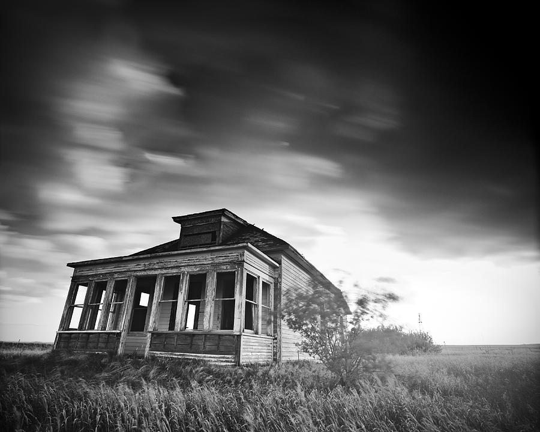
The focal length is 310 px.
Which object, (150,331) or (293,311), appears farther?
(150,331)

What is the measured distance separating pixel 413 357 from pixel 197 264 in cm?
1585

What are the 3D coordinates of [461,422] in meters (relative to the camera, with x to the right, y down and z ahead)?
(2.75, 2.96, 4.48)

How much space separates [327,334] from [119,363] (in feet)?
20.2

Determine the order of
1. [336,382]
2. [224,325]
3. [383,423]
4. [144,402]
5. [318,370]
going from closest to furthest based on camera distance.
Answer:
[383,423]
[144,402]
[336,382]
[318,370]
[224,325]

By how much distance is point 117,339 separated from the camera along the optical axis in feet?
41.0

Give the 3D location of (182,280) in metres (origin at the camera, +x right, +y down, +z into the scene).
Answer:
(-3.38, 2.51, 12.08)

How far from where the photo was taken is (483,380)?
849 cm

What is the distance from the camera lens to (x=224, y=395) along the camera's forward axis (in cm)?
646

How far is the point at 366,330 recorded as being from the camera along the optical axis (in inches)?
311

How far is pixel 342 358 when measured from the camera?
26.2 ft

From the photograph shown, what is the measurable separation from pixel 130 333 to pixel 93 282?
2.98 metres

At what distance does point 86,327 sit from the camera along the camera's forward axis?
536 inches

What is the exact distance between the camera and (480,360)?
14703 millimetres

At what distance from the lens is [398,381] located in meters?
7.99

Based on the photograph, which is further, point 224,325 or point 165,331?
point 224,325

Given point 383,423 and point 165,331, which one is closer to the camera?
point 383,423

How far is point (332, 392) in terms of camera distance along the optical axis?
6.40m

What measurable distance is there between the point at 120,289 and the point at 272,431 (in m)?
14.5

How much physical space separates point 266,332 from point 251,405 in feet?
25.7

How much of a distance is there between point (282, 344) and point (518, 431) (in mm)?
9725

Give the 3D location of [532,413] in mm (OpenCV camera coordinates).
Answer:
(4273, 3203, 5078)

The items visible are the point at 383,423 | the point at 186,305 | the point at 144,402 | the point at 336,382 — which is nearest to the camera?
the point at 383,423
